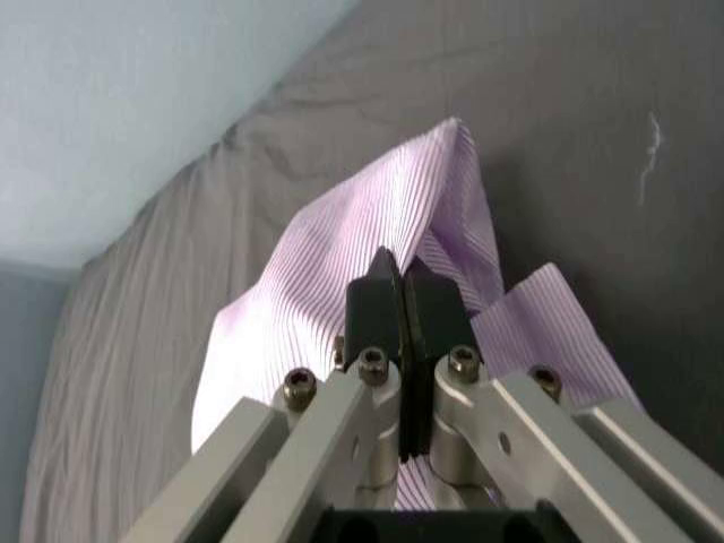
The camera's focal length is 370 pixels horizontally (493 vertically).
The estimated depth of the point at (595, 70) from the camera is 220 millimetres.
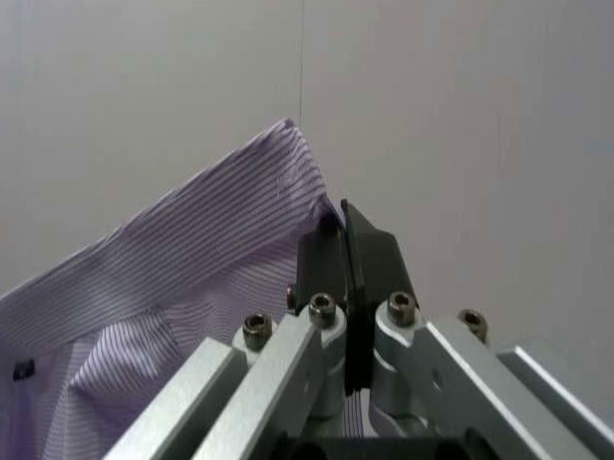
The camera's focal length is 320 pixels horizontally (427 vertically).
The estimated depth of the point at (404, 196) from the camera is 430 millimetres.
